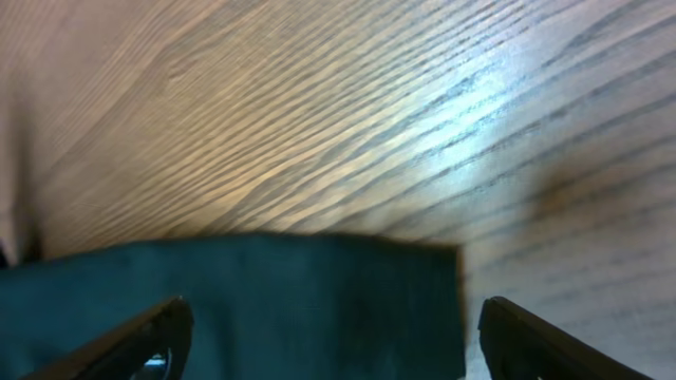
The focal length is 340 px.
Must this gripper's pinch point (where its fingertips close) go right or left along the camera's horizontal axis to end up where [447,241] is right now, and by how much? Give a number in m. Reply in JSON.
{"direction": "right", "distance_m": 0.047}

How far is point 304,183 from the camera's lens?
17.2 centimetres

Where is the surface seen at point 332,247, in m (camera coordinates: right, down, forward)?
(-0.001, 0.029, 0.166)

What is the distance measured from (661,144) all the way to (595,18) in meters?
0.046

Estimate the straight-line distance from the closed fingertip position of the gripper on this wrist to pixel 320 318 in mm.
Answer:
81

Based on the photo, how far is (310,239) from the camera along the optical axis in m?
0.172

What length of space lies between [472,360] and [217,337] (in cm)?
13.6

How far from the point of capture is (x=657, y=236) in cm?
11.2

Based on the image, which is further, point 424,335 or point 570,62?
point 424,335

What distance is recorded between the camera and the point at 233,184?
193 mm

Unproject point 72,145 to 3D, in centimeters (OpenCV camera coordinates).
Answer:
(-20.6, -3.4, 26.6)

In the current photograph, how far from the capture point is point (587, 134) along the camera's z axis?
117 millimetres

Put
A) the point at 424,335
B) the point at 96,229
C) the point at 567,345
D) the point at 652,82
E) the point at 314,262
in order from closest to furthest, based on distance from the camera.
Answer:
the point at 567,345 < the point at 652,82 < the point at 424,335 < the point at 314,262 < the point at 96,229

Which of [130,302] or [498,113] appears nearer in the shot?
[498,113]

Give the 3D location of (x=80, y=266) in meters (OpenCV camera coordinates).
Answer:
(-0.178, 0.055, 0.238)

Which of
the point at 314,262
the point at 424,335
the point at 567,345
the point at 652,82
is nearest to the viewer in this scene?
the point at 567,345

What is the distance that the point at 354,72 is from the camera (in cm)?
15.4

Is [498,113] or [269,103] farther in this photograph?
[269,103]

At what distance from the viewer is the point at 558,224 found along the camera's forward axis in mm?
124

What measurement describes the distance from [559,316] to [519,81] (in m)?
0.089

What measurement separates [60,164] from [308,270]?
24.4 centimetres

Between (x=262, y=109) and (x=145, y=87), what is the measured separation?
96 millimetres

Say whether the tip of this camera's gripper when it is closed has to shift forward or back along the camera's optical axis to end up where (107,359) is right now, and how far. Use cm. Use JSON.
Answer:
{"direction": "back", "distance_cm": 3.3}

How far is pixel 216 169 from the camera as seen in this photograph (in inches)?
7.82

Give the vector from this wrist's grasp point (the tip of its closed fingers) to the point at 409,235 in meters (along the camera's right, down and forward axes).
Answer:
(0.033, -0.014, 0.055)

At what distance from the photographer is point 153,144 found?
22.1 centimetres

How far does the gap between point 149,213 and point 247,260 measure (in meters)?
0.091
